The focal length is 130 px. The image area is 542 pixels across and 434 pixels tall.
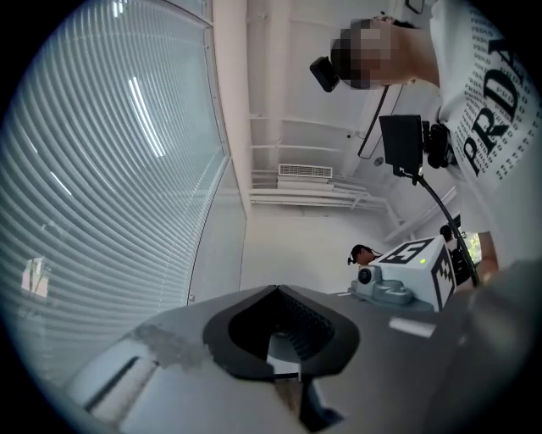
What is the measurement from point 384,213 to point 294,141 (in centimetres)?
249.1

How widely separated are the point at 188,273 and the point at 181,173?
1.534ft

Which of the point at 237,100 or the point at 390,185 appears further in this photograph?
the point at 390,185

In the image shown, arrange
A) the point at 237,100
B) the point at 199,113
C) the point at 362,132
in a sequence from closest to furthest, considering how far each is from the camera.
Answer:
1. the point at 199,113
2. the point at 237,100
3. the point at 362,132

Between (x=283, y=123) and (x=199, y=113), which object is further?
(x=283, y=123)

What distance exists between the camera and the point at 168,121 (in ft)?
1.069

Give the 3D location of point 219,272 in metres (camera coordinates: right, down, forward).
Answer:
(-0.424, 0.441, 0.926)

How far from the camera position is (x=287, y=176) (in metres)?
1.789

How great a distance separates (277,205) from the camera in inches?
93.32

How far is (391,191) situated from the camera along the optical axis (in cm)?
214.6

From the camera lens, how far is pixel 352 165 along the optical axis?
1.892 metres

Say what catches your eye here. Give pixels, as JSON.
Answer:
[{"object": "blinds", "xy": [102, 169]}]

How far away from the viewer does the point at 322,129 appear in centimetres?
146.6

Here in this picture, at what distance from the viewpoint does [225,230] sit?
41.96 inches

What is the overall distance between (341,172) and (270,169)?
1.258 metres

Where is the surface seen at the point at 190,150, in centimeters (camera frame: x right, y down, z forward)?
(-38.9, -31.3, 49.9)

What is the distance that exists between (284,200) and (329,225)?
989mm

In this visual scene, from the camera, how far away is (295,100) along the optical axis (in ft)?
3.908
